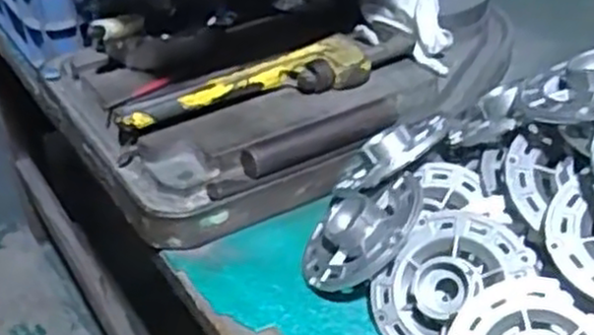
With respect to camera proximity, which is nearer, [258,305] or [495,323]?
[495,323]

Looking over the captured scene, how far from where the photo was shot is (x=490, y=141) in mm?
597

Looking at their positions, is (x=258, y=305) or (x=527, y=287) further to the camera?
(x=258, y=305)

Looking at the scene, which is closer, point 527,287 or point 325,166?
point 527,287

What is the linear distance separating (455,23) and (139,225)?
394mm

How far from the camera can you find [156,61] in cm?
74.1

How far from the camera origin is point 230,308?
0.575 meters

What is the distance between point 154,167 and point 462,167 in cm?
25.5

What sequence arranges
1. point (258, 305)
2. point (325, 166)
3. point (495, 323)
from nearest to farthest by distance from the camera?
point (495, 323), point (258, 305), point (325, 166)

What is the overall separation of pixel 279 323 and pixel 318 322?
30 mm

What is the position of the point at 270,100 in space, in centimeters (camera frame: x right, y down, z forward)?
(-2.6, -6.0, 71.0)

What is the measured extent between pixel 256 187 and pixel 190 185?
0.184 ft

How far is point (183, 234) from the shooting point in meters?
0.622

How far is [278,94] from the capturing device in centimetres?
71.5

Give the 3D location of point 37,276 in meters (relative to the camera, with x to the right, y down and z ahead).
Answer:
(-0.571, 0.238, 1.603)

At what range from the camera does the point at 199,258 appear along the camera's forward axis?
628 mm

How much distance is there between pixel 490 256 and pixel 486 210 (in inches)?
2.08

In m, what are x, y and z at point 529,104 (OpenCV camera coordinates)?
(0.162, -0.042, 0.569)

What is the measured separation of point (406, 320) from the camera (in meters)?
0.544

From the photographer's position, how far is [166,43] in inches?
28.58

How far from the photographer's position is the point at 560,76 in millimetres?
581

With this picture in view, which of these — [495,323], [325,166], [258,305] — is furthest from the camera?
[325,166]

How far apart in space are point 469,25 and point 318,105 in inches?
8.89
